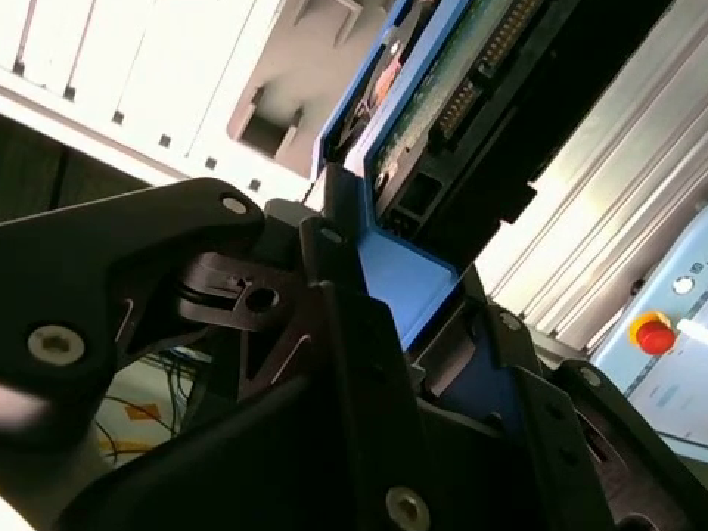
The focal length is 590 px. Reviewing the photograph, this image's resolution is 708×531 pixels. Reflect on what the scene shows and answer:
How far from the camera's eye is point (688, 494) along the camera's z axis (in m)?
0.098

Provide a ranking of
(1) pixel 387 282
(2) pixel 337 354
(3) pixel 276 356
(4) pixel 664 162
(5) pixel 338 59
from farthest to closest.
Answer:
(4) pixel 664 162
(5) pixel 338 59
(1) pixel 387 282
(3) pixel 276 356
(2) pixel 337 354

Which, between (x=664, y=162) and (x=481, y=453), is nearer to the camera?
(x=481, y=453)

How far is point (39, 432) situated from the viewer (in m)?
0.067

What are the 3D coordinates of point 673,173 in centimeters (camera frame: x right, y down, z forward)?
(26.4, -7.6, 48.4)

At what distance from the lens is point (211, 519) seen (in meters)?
0.060

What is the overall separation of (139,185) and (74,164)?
5.98 inches

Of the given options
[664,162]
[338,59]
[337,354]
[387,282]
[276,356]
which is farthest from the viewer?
[664,162]

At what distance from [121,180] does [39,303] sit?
140.3cm

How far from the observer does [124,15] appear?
1.389ft

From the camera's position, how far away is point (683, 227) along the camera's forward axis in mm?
509

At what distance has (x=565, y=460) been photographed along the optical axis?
0.088m

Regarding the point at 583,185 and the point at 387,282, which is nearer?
the point at 387,282

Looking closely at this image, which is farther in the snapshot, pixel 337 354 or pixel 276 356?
pixel 276 356

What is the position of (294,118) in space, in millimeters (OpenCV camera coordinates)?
(-44, -108, 430)

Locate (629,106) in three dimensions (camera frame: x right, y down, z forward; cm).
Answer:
(21.5, -12.4, 45.7)

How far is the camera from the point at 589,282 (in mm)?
537

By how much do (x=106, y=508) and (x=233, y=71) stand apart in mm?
429

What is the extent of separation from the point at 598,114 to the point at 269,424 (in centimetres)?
45.7

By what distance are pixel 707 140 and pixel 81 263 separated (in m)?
0.516

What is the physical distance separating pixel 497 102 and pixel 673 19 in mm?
397

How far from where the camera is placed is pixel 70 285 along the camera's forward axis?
0.076m

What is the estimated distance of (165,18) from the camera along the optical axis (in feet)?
1.393
